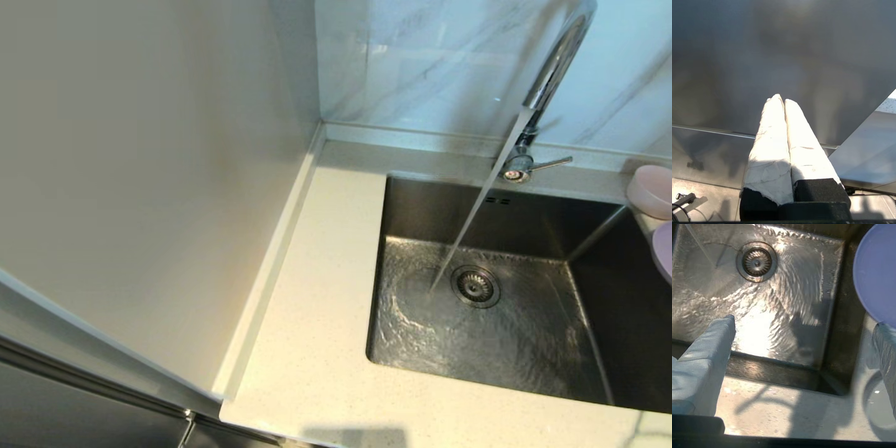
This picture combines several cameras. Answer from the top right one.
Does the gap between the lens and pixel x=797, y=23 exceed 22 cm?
No.

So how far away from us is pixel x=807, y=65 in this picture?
~19.1 cm.

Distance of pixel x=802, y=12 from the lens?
~14.8 cm.

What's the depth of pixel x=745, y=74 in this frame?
~20.7 cm.

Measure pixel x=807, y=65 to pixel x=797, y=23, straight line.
~4.4 cm.

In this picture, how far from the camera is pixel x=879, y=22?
~15.2 cm.

